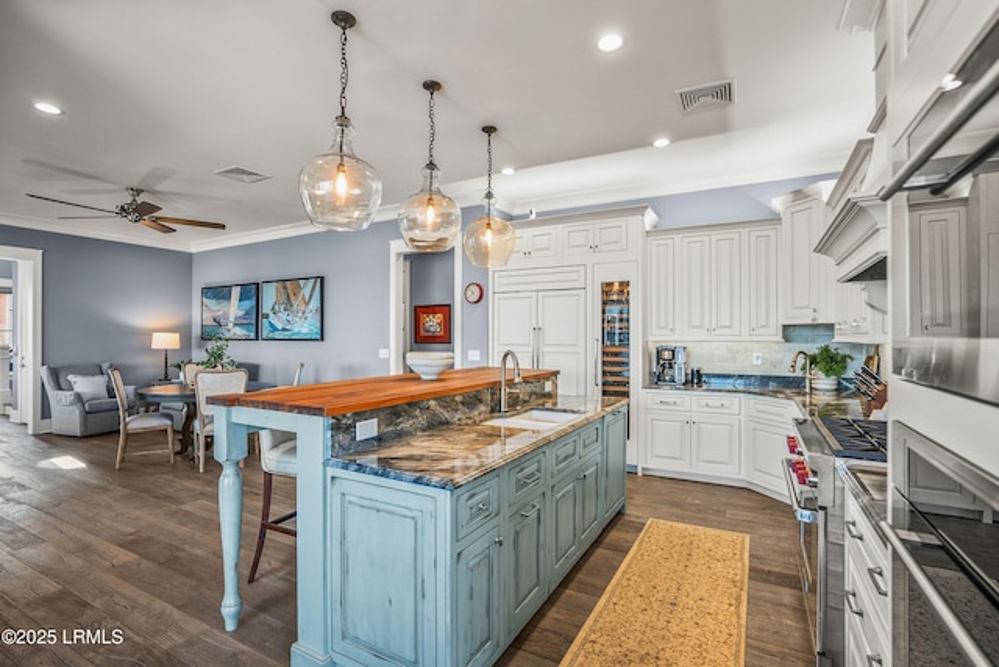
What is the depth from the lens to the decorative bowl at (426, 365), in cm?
288.9
